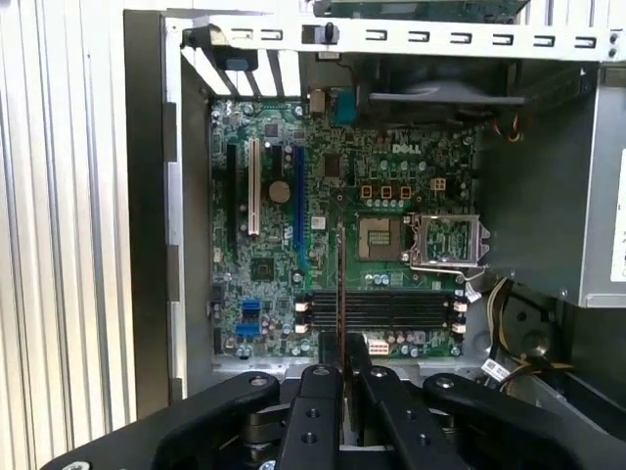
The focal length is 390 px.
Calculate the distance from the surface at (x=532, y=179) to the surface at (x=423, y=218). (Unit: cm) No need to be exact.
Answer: roughly 10 cm
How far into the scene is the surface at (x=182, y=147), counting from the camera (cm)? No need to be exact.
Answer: roughly 21 cm
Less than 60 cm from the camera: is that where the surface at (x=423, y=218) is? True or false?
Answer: true
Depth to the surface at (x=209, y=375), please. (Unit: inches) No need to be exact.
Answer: roughly 15 in
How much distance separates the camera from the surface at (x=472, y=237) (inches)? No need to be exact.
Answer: roughly 14 in
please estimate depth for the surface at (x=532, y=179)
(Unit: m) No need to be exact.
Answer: roughly 0.28 m
